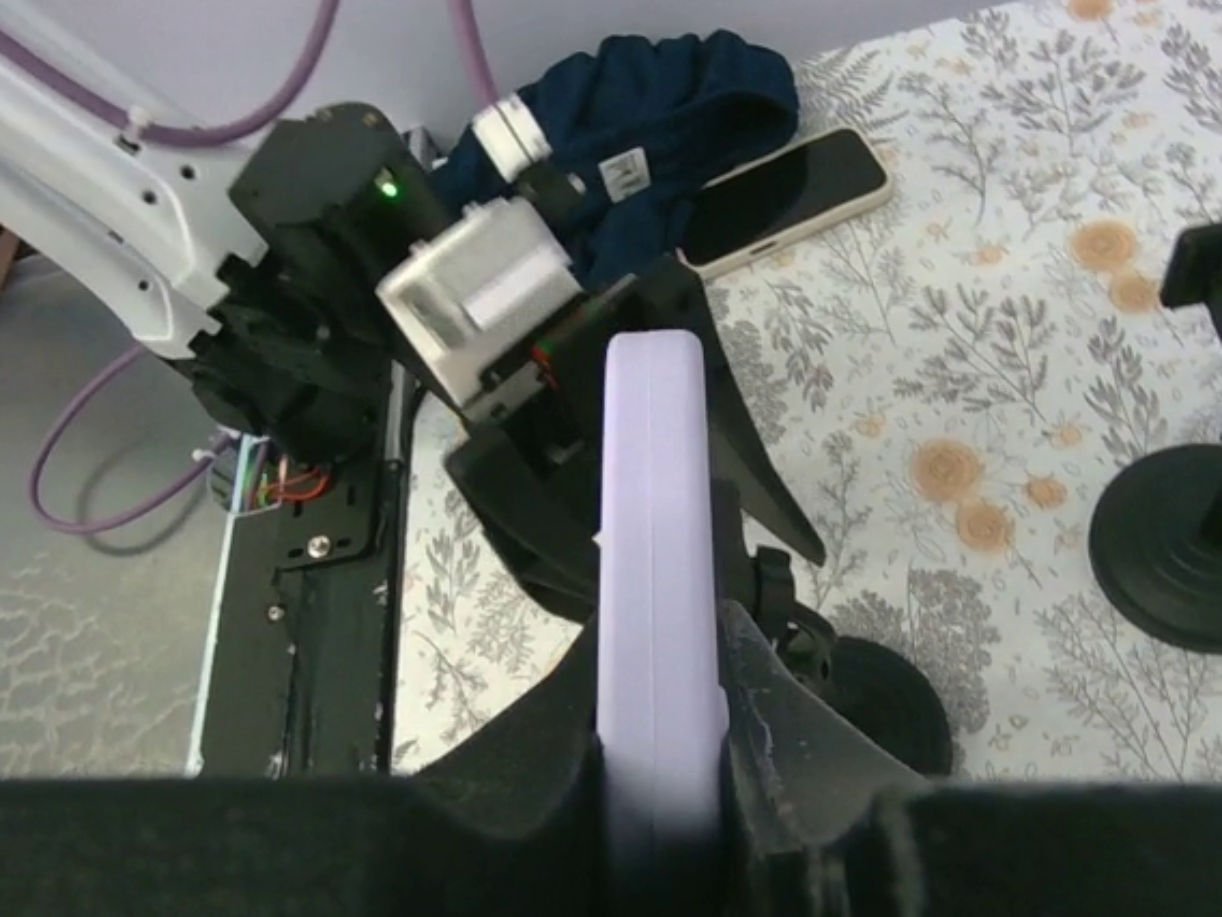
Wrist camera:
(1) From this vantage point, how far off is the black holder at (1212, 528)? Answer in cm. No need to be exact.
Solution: About 44 centimeters from the camera.
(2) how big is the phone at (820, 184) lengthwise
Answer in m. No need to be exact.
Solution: Around 0.14 meters long.
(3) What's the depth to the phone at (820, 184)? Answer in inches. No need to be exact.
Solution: Depth: 25 inches.
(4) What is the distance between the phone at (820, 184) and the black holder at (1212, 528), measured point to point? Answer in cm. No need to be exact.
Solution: Roughly 34 centimeters in a straight line.
